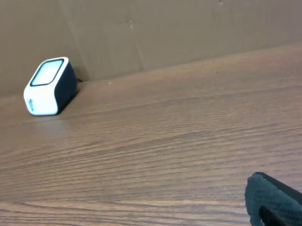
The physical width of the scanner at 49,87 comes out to 140 mm.
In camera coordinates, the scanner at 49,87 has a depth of 575 mm.
